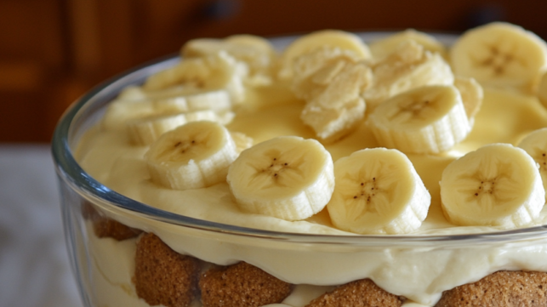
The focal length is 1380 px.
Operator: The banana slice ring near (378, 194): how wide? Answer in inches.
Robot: The banana slice ring near (378, 194): about 1 inch.
